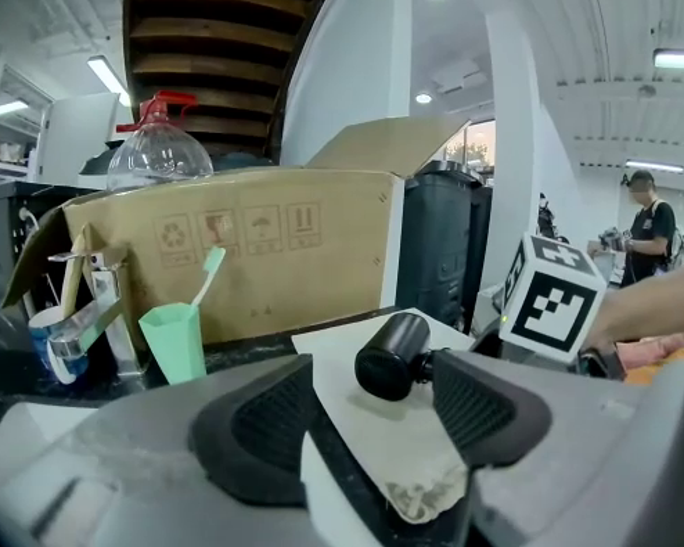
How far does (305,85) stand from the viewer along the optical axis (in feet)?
4.144

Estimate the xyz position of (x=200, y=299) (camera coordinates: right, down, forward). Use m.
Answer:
(-0.177, 0.035, 0.241)

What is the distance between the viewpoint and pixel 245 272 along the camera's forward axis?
302mm

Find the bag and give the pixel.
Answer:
[387, 456]

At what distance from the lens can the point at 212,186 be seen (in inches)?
9.32

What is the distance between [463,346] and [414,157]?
0.365 m

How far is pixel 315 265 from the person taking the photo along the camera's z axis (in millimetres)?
344

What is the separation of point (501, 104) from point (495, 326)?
55.58 inches

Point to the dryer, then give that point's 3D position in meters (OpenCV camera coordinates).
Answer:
(392,355), at (0.051, 0.086, 0.209)

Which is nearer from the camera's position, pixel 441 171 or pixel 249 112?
pixel 441 171

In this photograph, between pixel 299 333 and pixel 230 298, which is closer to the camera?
pixel 230 298

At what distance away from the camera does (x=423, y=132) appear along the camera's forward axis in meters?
0.397

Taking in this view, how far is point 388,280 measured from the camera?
0.732 m

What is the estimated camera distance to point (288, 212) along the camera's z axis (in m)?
0.290

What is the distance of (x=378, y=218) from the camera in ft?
1.162

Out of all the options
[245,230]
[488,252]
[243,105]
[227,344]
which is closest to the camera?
[245,230]

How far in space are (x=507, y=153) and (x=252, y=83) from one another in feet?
6.220

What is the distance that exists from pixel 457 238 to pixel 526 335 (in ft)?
3.135

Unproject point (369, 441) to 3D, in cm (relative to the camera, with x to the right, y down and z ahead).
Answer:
(2.0, 15.7, 16.9)
